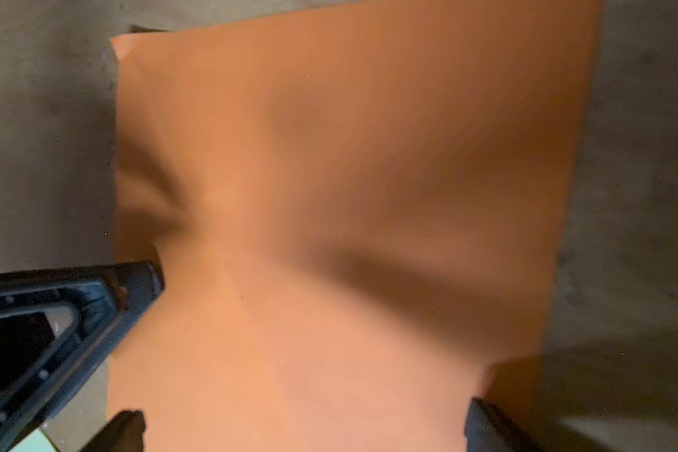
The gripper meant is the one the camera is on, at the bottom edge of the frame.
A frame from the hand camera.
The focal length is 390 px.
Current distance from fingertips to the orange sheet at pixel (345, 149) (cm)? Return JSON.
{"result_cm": 7.2}
